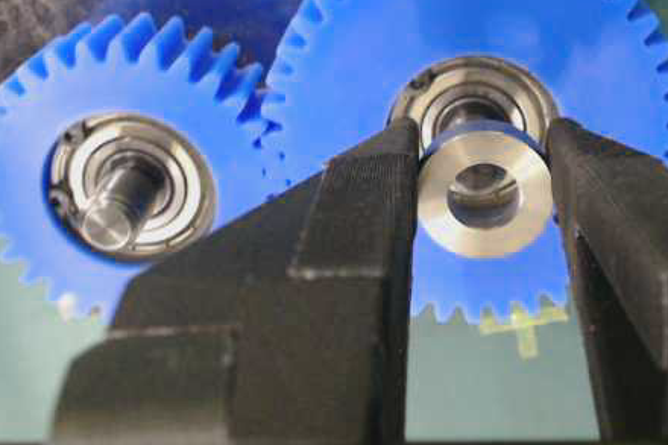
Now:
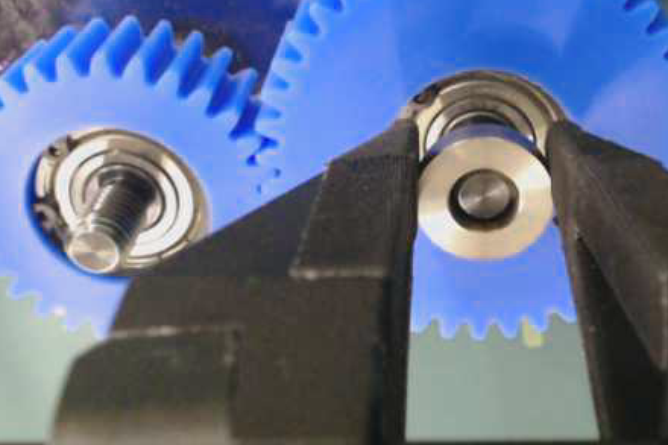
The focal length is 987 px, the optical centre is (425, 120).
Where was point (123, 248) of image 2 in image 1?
[135, 226]
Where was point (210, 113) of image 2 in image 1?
[219, 97]
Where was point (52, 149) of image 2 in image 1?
[68, 135]
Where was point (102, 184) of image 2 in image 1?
[114, 168]
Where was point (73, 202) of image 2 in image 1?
[86, 188]
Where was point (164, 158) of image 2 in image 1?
[174, 145]
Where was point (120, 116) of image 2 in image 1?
[133, 101]
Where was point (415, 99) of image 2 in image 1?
[411, 84]
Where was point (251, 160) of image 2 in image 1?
[256, 143]
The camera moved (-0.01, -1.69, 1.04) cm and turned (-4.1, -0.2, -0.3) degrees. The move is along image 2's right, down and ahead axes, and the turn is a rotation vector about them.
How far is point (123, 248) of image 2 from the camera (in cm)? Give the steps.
Match in image 1: (135, 226)
Lens distortion: small
With the camera's turn undone = (135, 226) rotated by (4.1, 0.2, 0.3) degrees = (140, 153)
Parallax in y = 153 - 248 = -95 px
Pixels from centre = 153 - 120 = 33 px
Depth = (focal length · move down - pixels from centre · move ahead) / parallax = (987 · (-1.69) - 33 · 1.04) / (-95) = (-1668.03 - 34.32) / (-95) = -1702.35 / (-95) = 17.9 cm
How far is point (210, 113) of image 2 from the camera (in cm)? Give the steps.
Match in image 1: (219, 97)
Lens distortion: small
With the camera's turn undone = (219, 97) rotated by (4.1, 0.2, 0.3) degrees = (222, 25)
Parallax in y = 25 - 113 = -88 px
Pixels from centre = 25 - 120 = -95 px
Depth = (focal length · move down - pixels from centre · move ahead) / parallax = (987 · (-1.69) - (-95) · 1.04) / (-88) = (-1668.03 - (-98.8)) / (-88) = -1569.23 / (-88) = 17.8 cm
